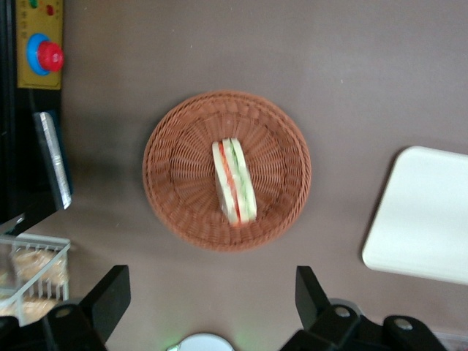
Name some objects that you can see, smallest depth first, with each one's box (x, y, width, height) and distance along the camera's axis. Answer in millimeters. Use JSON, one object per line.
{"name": "white wire basket", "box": [0, 233, 70, 92], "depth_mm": 460}
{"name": "sandwich", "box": [212, 138, 45, 88], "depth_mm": 461}
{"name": "brown wicker basket", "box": [143, 91, 169, 161], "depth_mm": 537}
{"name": "packaged bread", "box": [12, 249, 57, 37], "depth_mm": 565}
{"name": "white tray", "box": [363, 146, 105, 138], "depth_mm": 572}
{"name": "packaged bread", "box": [23, 297, 35, 27], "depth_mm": 603}

